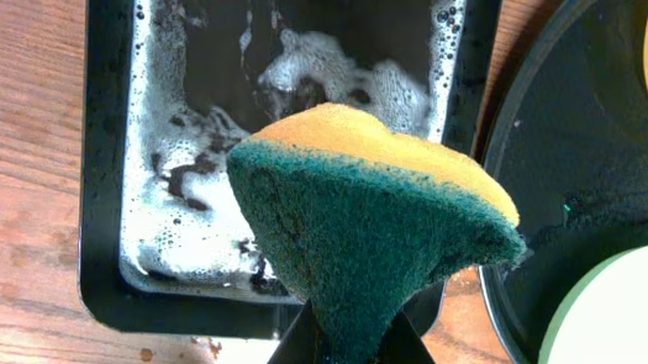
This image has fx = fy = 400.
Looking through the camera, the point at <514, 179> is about 0.243 m away.
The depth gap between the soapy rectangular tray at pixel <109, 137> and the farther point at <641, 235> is 0.053 m.
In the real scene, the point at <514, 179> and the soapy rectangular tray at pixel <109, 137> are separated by 0.230 m, point to point.
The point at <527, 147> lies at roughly 0.239 m from the camera.
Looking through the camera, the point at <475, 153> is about 0.238 m away.
